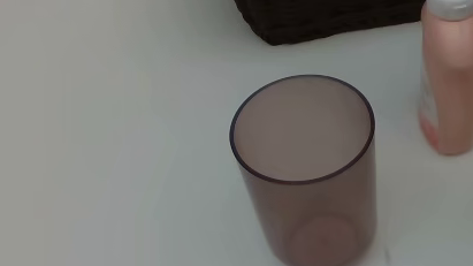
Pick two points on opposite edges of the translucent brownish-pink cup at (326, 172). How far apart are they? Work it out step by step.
True size: about 6.8 cm
Edges: (242, 174), (375, 172)
Apparent size = sqrt((375 - 242)^2 + (174 - 172)^2) = 133 px
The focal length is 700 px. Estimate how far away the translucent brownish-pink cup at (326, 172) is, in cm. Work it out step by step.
Depth = focal length * true size / apparent size = 700 * 6.8 / 133 = 35.8 cm
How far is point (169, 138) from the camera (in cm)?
47.6
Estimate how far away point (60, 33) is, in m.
0.539
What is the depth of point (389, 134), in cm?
47.0
